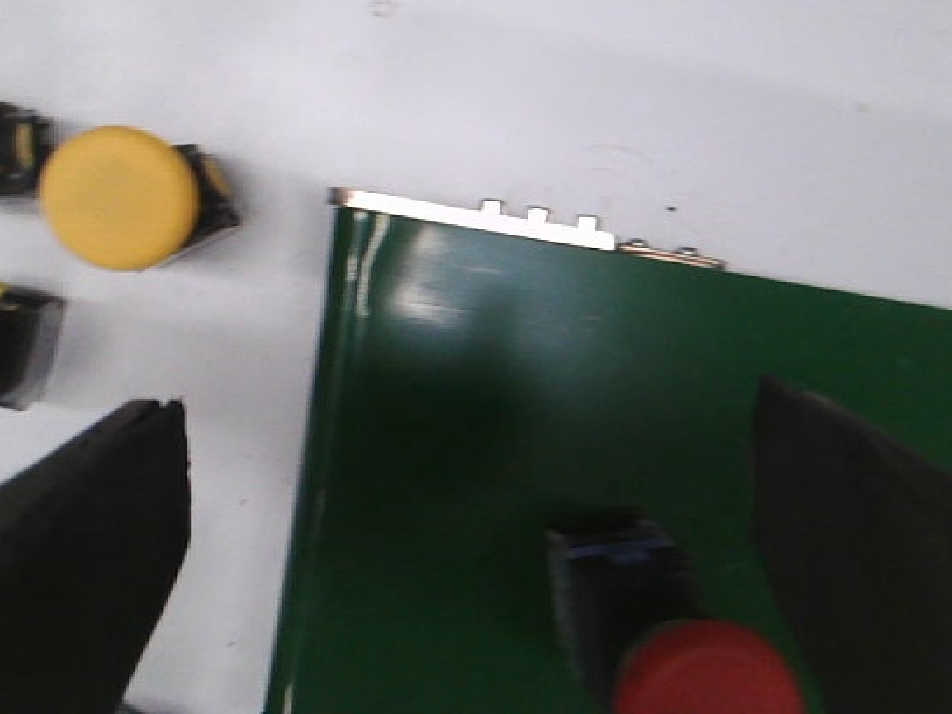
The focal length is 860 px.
I'm about to grab the yellow-capped button at [119, 189]. How wide is it? -> About 3.7 cm.
How far away does the yellow-capped button at [119, 189] sit from the point where this was shot? -> About 22.2 cm.
